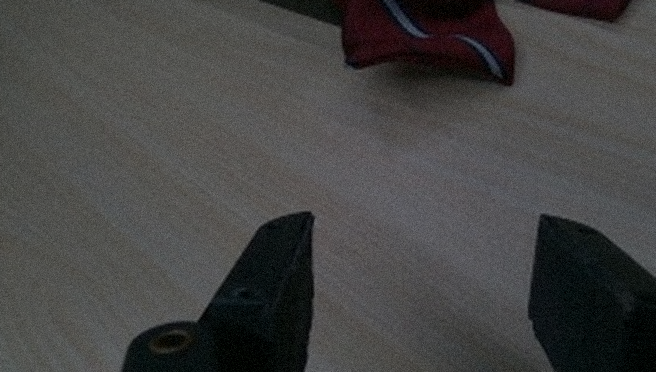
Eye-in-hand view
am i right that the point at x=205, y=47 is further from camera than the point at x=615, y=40 Yes
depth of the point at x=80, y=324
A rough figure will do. 190 millimeters
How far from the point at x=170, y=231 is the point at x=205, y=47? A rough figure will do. 98 millimeters
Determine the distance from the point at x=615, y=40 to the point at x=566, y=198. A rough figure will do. 65 millimeters
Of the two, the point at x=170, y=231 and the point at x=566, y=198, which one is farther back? The point at x=170, y=231
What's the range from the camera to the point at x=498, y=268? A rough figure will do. 144 millimeters
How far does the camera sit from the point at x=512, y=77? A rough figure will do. 175 millimeters
